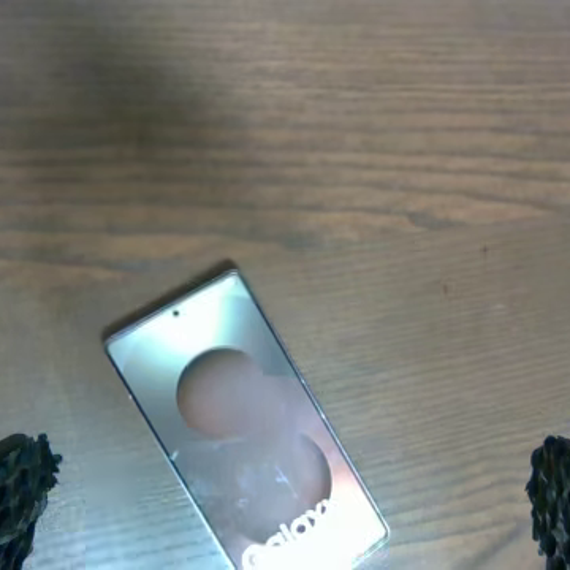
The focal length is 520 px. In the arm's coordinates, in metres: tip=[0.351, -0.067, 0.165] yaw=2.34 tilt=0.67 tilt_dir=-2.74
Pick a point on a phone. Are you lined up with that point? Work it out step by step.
Phone: at (249, 418)
Where the gripper would land if it went straight down: (195, 406)
Gap right in the picture ≈ 0.027 m
Gap up in the picture ≈ -0.007 m
Picture right, in the arm's axes = (cos(yaw), sin(yaw)) = (cos(2.34), sin(2.34)) = (-0.696, 0.718)
Picture up, in the arm's axes = (-sin(yaw), cos(yaw)) = (-0.718, -0.696)
Move = gap right × picture right + gap up × picture up = 0.027 × (-0.696, 0.718) + (-0.007) × (-0.718, -0.696) = (-0.014, 0.024) m
Target = tip + move = (0.351, -0.067) + (-0.014, 0.024) = (0.337, -0.043) m
Length of the move = √((-0.014)² + 0.024²) = 0.028 m
Lined up (within 0.02 m)? 0.028 ≥ 0.02, so no
